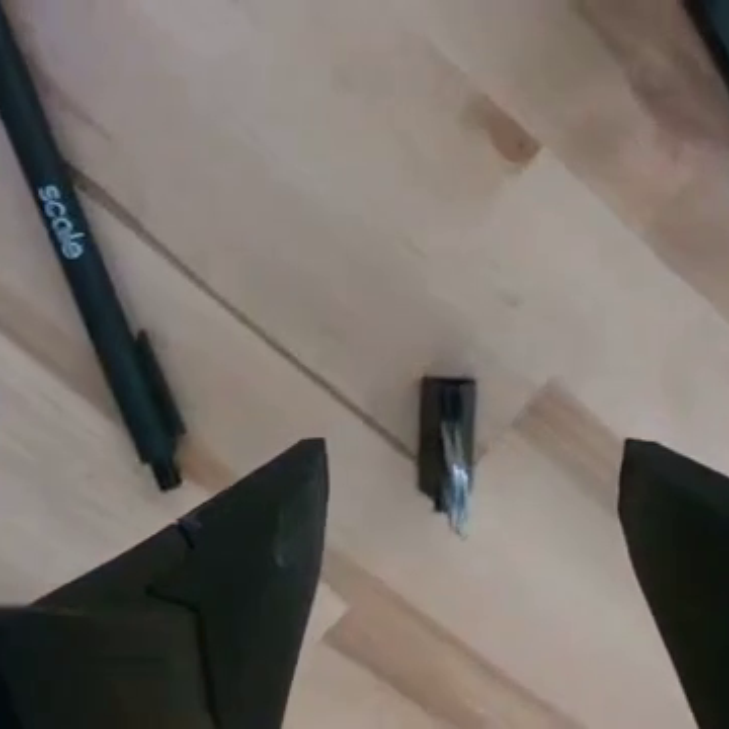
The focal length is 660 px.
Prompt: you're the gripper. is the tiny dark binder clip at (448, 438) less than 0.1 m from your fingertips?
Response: yes

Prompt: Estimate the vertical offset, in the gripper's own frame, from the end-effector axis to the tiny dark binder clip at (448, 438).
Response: down 0.026 m

